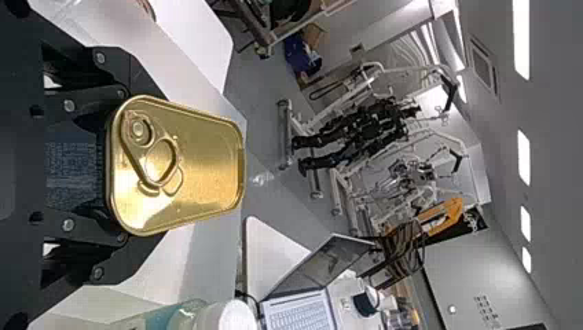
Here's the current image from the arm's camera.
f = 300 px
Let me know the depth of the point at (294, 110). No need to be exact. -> Approximately 408 centimetres.
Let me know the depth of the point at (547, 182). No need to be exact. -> Approximately 411 centimetres.
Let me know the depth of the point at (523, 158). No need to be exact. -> Approximately 445 centimetres.
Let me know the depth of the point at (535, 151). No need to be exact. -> Approximately 408 centimetres.
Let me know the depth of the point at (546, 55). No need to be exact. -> Approximately 298 centimetres.
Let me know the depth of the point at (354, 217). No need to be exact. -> Approximately 432 centimetres.
